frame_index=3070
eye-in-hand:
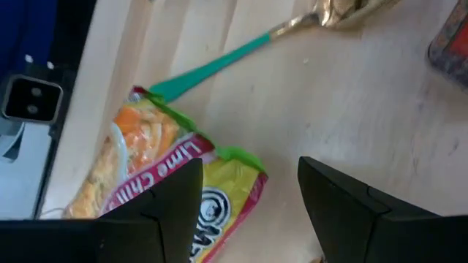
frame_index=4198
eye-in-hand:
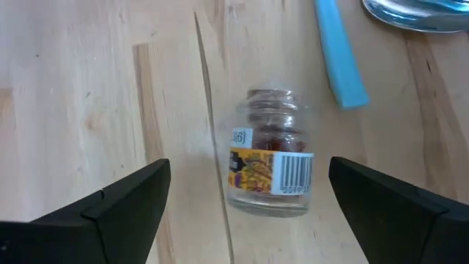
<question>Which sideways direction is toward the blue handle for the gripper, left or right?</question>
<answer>right</answer>
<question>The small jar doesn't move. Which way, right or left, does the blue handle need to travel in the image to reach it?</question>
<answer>left</answer>
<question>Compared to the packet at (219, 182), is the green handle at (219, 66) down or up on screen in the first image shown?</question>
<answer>up</answer>
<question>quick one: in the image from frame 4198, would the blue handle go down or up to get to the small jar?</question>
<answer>down</answer>
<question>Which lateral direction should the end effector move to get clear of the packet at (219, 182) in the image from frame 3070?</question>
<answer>right</answer>
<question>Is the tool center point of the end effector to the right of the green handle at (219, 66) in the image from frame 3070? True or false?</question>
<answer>true</answer>
